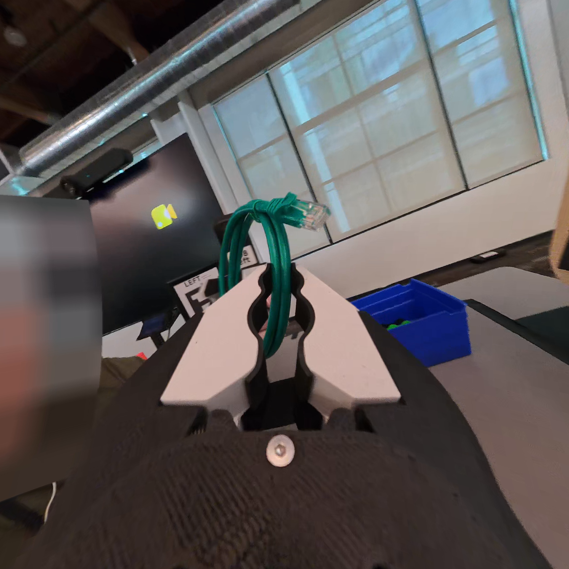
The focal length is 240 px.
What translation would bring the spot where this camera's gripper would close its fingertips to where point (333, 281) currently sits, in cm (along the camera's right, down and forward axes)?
(62.1, -2.3, 288.1)

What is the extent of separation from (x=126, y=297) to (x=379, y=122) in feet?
9.88

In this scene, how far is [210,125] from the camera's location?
9.202 feet

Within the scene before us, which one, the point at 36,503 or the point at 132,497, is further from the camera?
the point at 36,503

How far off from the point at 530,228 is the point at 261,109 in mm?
3208

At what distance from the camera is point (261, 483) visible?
0.149 ft

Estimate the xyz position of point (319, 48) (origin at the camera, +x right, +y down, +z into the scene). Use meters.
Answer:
(0.373, -2.484, 2.512)

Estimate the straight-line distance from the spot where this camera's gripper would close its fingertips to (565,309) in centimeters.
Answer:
60.1

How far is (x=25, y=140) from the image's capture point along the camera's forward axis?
2.90 meters

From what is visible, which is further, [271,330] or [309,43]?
[309,43]

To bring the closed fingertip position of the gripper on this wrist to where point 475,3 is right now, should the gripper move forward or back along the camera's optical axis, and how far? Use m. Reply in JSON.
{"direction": "forward", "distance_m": 2.085}

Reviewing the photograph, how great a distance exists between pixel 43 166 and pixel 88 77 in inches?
42.05

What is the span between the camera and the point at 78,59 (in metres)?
2.34

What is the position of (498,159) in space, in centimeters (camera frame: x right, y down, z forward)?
(222.5, -129.9, 248.8)

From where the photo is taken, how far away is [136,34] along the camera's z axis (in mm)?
2286

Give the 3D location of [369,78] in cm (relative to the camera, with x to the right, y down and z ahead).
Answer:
(89.7, -217.0, 251.4)

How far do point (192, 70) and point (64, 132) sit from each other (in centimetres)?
140.3

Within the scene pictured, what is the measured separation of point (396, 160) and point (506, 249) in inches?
60.66

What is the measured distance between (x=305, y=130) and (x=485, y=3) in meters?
1.91

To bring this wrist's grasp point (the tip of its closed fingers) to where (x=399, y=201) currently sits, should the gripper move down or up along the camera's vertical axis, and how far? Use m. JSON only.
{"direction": "up", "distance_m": 0.944}

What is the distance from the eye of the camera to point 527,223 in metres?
2.52

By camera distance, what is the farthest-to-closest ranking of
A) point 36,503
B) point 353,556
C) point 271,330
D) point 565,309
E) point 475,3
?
point 475,3, point 565,309, point 36,503, point 271,330, point 353,556

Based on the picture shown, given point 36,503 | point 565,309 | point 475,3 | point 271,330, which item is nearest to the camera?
point 271,330

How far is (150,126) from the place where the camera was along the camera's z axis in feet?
9.20

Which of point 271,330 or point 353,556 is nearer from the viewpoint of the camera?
point 353,556

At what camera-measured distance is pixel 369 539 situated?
0.04 m

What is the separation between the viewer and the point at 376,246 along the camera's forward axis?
2839mm
